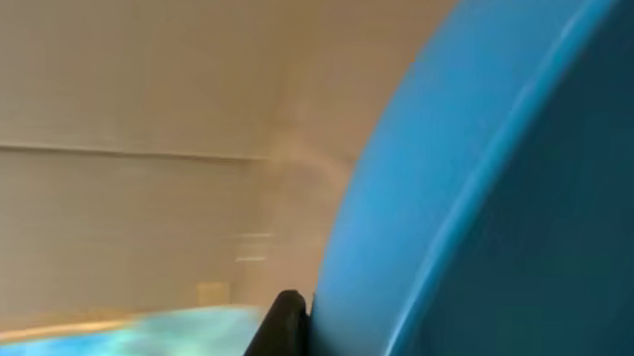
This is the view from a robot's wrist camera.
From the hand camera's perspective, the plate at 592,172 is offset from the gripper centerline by 1cm up.
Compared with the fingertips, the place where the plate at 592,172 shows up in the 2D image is higher.
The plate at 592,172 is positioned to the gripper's right.
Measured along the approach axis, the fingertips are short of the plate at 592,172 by 4cm.
